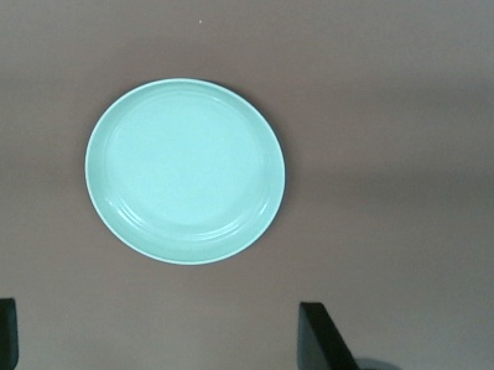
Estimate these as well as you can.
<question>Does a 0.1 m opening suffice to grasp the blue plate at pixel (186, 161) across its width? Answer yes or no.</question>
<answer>no</answer>
